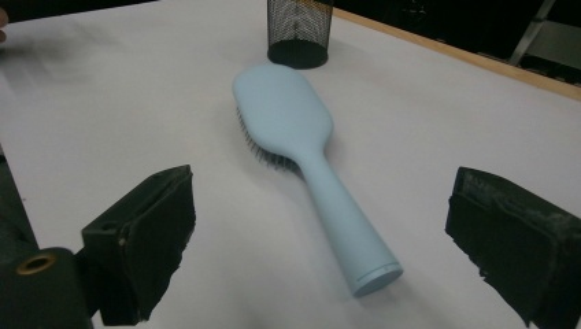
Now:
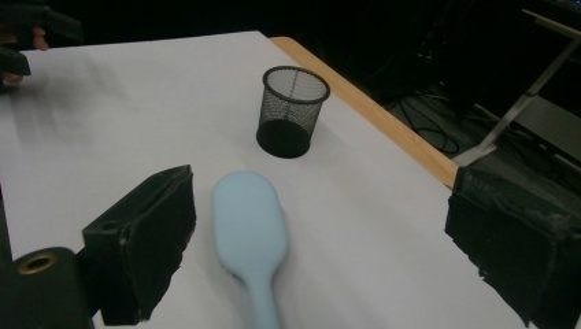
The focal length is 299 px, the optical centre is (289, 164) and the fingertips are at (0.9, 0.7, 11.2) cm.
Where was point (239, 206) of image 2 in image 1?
[266, 91]
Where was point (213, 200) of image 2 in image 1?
[234, 93]
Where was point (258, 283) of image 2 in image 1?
[309, 151]
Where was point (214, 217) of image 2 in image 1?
[240, 107]
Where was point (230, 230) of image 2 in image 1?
[262, 112]
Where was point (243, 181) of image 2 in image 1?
[265, 72]
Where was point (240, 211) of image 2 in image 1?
[269, 95]
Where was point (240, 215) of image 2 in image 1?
[270, 98]
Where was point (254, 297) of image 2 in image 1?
[307, 168]
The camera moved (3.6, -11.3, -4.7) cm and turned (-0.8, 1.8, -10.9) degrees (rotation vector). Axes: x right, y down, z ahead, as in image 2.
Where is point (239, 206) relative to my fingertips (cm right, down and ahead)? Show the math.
Same point in image 1: (266, 91)
Lens distortion: small
Corrected for the turn = (266, 91) rotated by (0.8, -1.8, 10.9) degrees = (271, 82)
Shift in y = 82 - 206 = -124 px
Pixels from centre = 82 - 164 = -82 px
Depth = (focal length * move down - pixels from centre * move ahead) / shift = (299 * (-11.3) - (-82) * (-4.7)) / (-124) = (-3378.7 - 385.4) / (-124) = -3764.1 / (-124) = 30.4 cm
Right of the camera = (x - centre x) * depth / focal length = (239 - 289) * 30.4 / 299 = -5.1 cm
Down from the camera = (y - centre y) * depth / focal length = (206 - 164) * 30.4 / 299 = 4.3 cm
From the fingertips = (right, down, depth) - fingertips = (-5.1, 4.3, 30.4) - (0.9, 0.7, 11.2) = (-6.0, 3.6, 19.2) cm
Would closing now pinch that exact spot? no
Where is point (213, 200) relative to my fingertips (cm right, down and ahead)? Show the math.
Same point in image 1: (234, 93)
Lens distortion: small
Corrected for the turn = (234, 93) rotated by (0.8, -1.8, 10.9) degrees = (239, 78)
Shift in y = 78 - 200 = -122 px
Pixels from centre = 78 - 164 = -86 px
Depth = (focal length * move down - pixels from centre * move ahead) / shift = (299 * (-11.3) - (-86) * (-4.7)) / (-122) = (-3378.7 - 404.2) / (-122) = -3782.9 / (-122) = 31.0 cm
Right of the camera = (x - centre x) * depth / focal length = (213 - 289) * 31.0 / 299 = -7.9 cm
Down from the camera = (y - centre y) * depth / focal length = (200 - 164) * 31.0 / 299 = 3.7 cm
From the fingertips = (right, down, depth) - fingertips = (-7.9, 3.7, 31.0) - (0.9, 0.7, 11.2) = (-8.8, 3.0, 19.8) cm
Would closing now pinch that exact spot? no
